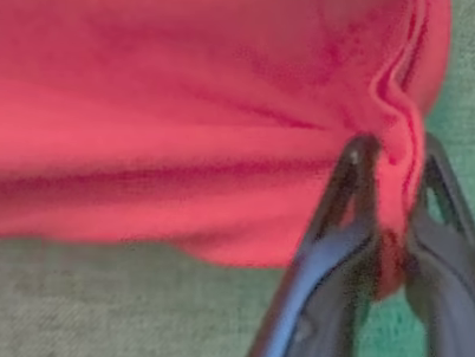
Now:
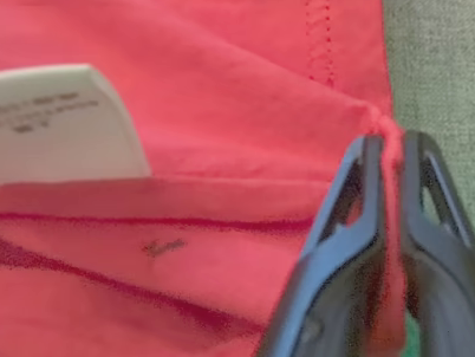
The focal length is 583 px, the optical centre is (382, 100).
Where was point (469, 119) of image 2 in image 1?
out of view
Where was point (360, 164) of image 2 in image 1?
on the gripper
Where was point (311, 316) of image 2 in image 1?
on the gripper
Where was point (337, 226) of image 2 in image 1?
on the gripper
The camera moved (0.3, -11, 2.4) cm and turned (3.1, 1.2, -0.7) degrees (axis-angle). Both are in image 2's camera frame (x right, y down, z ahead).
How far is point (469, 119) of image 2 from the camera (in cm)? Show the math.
In image 1: out of view, so can't triangulate
Estimated depth ≈ 13.6 cm
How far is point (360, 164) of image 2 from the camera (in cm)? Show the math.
In image 1: it moves with the camera, so can't triangulate
Estimated depth ≈ 9.2 cm
